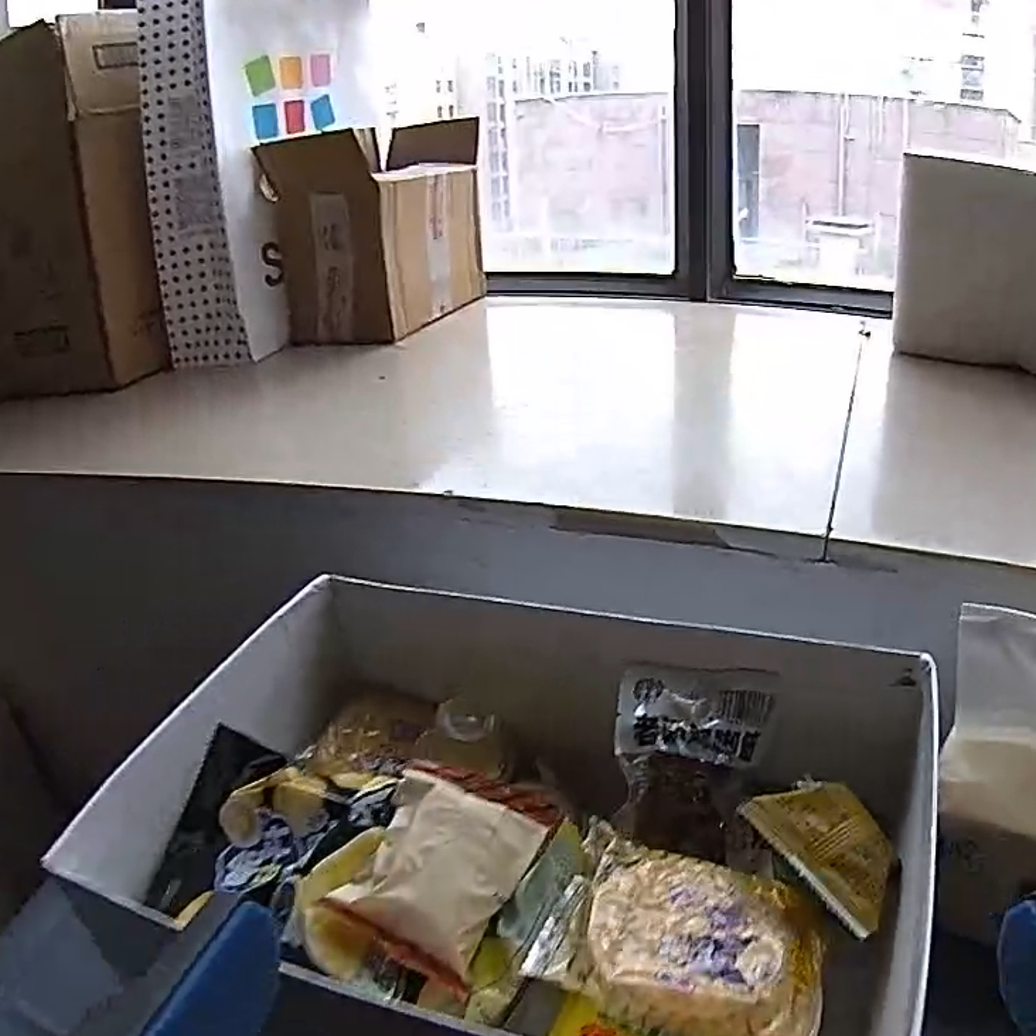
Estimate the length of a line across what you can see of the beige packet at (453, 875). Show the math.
True span ≈ 4.7 cm
Opposite edges: (387, 835), (502, 904)
Apparent span = √((502 - 387)² + (904 - 835)²) = 134 px
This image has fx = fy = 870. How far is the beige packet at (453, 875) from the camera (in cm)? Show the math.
Depth = focal length × true span / apparent span = 870 × 4.7 / 134 = 30.5 cm
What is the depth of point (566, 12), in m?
0.776
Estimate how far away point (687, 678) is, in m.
0.379
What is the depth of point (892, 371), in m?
0.664
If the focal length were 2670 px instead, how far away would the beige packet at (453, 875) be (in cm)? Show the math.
Depth = focal length × true span / apparent span = 2670 × 4.7 / 134 = 93.6 cm
